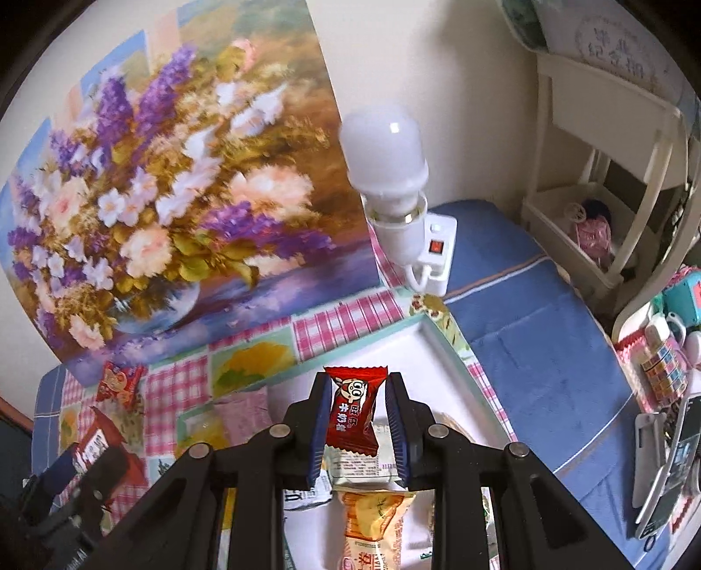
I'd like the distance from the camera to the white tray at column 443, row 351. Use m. Its depth is about 0.248 m.
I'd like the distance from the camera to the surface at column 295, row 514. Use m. Its depth is about 0.185 m.
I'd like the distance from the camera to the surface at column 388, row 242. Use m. Its depth is about 0.158 m.
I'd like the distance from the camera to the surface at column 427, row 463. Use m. Its depth is about 0.066 m.
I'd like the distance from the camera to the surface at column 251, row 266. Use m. Its depth is about 0.270 m.
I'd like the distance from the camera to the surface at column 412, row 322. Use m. Its depth is about 0.261 m.
